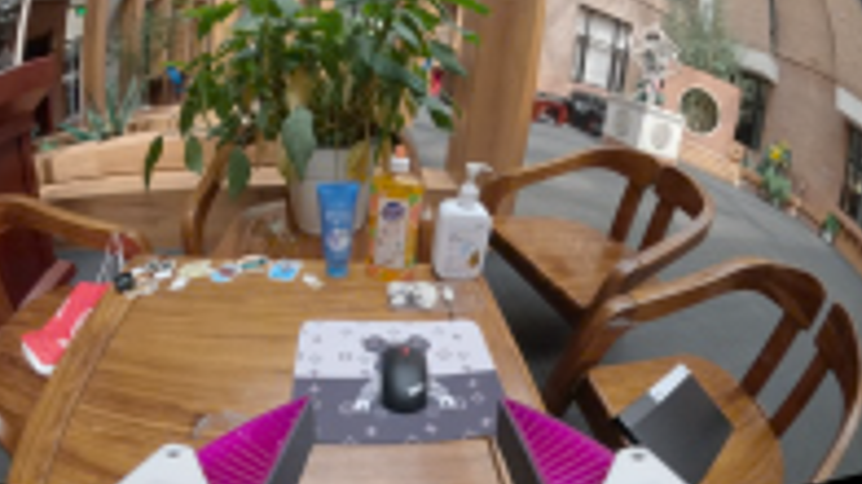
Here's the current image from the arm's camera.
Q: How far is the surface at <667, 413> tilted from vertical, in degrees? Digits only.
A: 85
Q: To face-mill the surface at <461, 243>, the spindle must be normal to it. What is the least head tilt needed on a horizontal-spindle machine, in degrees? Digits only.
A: 0
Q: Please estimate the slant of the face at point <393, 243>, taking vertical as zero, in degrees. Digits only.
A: 0
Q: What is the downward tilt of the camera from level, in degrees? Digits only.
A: 27
